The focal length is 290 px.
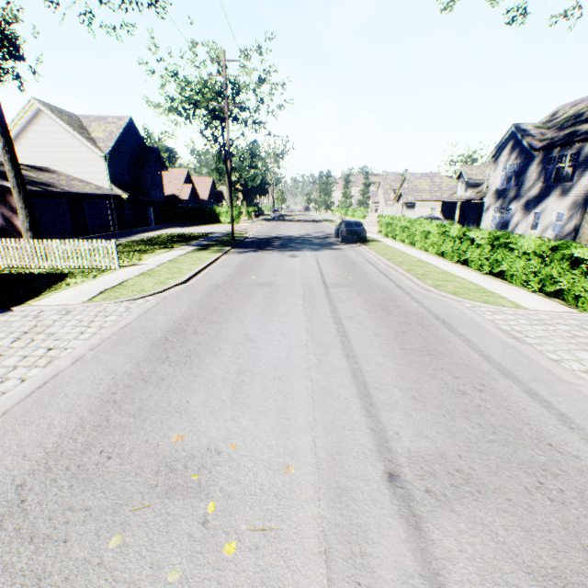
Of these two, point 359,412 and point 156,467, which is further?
point 359,412

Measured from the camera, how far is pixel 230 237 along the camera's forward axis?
2448 cm

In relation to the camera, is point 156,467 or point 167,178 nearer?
point 156,467

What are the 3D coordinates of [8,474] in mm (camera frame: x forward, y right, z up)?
(3227, -3131, -1981)

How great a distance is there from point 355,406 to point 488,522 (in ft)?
6.25

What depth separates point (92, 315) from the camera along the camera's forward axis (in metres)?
7.63

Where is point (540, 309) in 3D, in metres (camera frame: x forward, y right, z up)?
(8.34, 6.99, -0.43)

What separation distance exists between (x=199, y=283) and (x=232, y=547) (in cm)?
932

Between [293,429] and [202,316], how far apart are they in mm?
4666

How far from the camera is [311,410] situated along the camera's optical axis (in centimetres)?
430

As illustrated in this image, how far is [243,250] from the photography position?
61.4ft

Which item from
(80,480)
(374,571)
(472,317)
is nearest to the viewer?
(374,571)

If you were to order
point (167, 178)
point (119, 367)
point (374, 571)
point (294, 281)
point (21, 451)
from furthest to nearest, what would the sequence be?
point (167, 178) > point (294, 281) > point (119, 367) > point (21, 451) > point (374, 571)

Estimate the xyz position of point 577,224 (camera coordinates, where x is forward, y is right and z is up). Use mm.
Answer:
(18969, 18287, 4475)

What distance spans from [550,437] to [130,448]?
534 centimetres

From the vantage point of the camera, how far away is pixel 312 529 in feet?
8.95

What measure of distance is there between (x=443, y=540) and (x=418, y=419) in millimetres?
1607

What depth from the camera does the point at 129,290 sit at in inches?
378

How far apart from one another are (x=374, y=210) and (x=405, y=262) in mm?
57668

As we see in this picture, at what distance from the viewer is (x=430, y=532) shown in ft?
8.90

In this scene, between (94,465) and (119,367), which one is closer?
(94,465)

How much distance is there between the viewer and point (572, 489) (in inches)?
123

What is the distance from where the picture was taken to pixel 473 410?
4324 millimetres
